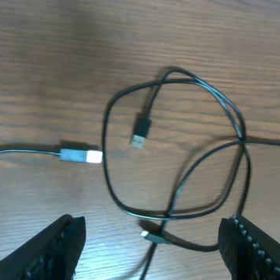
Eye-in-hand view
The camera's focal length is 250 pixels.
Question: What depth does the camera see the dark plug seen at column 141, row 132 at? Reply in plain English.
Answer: In this image, the depth of the dark plug seen at column 141, row 132 is roughly 27.5 cm.

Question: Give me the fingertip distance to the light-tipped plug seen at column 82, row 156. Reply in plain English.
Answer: The distance separating the light-tipped plug seen at column 82, row 156 from the fingertips is 17.3 cm.

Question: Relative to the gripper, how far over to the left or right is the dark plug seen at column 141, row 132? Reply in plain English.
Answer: Centering the tool tip on the dark plug seen at column 141, row 132 calls for a sideways translation of 1.2 cm to the left.

